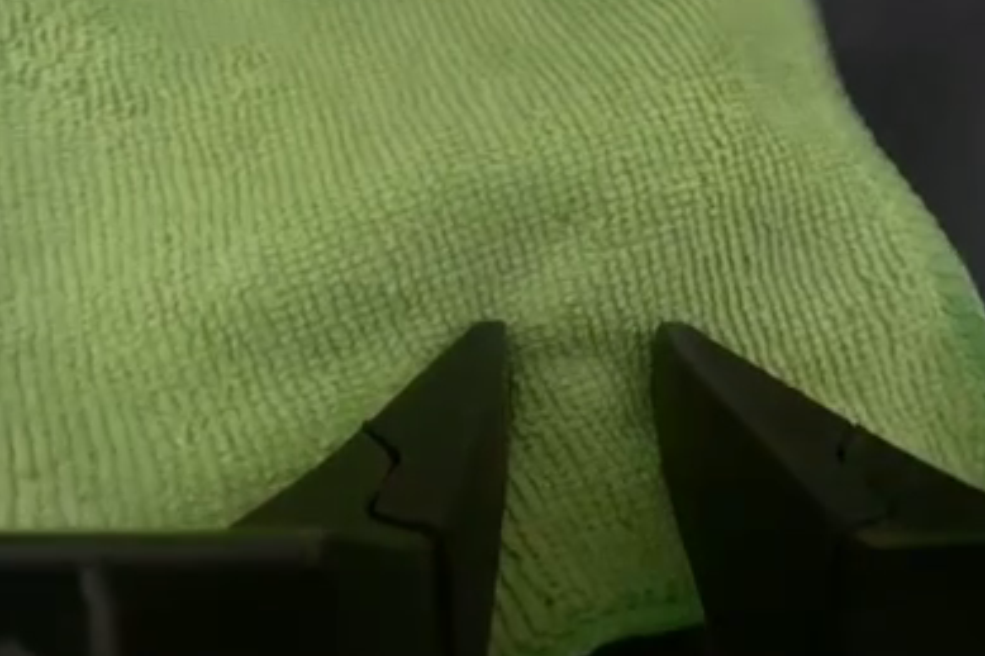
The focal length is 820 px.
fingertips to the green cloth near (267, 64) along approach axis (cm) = 2.8
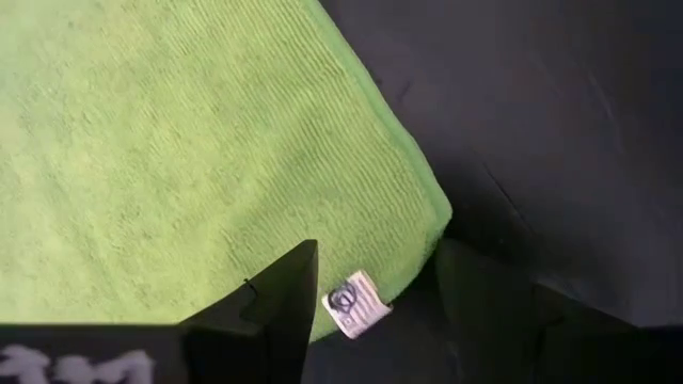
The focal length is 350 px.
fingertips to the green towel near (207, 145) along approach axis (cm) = 5.0
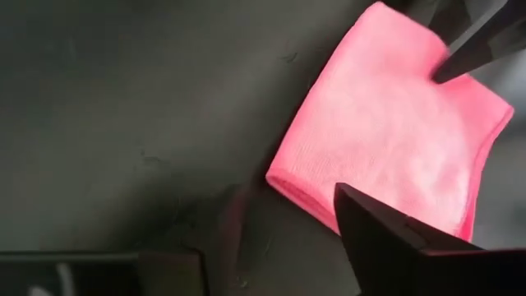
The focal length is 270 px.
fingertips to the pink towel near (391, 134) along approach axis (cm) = 5.8
